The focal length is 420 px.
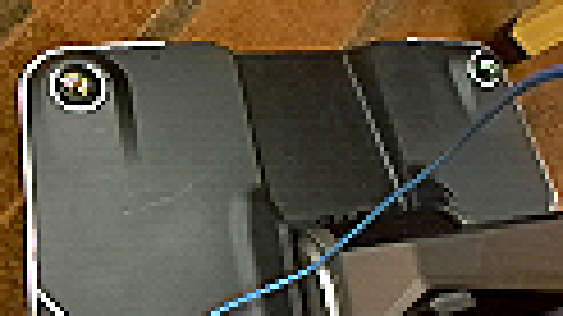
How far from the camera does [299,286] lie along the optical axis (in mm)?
386

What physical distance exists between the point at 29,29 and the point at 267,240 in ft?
1.916

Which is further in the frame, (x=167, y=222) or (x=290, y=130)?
(x=290, y=130)

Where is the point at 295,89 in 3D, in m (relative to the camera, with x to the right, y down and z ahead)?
(0.018, -0.089, 0.543)

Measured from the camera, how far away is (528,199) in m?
0.574

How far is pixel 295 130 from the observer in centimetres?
51.8

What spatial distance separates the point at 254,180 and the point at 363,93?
224 mm

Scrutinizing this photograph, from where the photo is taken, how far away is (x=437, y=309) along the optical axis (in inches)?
11.49

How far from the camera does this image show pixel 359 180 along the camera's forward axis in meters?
0.519

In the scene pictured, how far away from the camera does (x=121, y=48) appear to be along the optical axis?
45.0cm

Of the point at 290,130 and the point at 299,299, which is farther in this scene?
the point at 290,130

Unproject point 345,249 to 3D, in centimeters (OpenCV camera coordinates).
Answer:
(5.7, 8.3, 37.1)

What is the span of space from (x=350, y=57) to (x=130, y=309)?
0.423 m

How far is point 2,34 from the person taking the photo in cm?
68.5

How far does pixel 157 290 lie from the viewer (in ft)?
1.250

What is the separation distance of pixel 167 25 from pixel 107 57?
0.374 meters

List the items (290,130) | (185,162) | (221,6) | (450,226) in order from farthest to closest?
(221,6) → (290,130) → (185,162) → (450,226)

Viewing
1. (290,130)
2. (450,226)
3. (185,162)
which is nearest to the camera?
(450,226)

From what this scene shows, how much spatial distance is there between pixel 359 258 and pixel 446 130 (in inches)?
11.70

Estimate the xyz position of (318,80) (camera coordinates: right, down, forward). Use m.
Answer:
(0.049, -0.104, 0.560)

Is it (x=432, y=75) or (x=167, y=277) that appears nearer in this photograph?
(x=167, y=277)

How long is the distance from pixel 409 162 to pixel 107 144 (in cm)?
35.2

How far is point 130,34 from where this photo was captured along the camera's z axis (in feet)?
2.490
